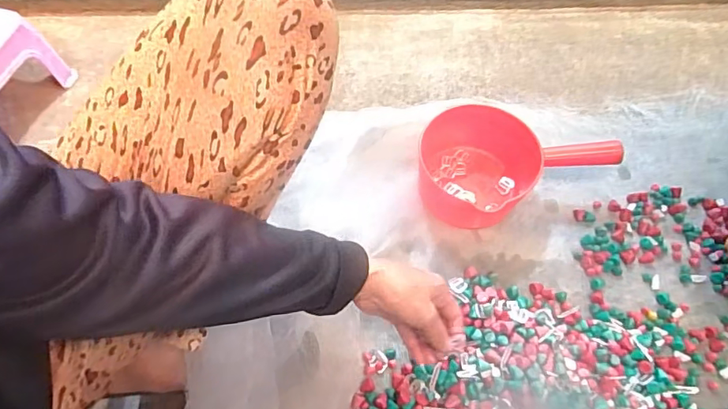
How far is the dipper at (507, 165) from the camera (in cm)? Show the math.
Edge pixels: (436, 116), (618, 164)
Actual size ≈ 24.4 cm
Size in pixels = √((618 − 436)² + (164 − 116)²) = 188 px
Focal length ≈ 510 px
Distance = focal length × actual size ÷ size in pixels = 510 × 24.4 ÷ 188 = 66.2 cm
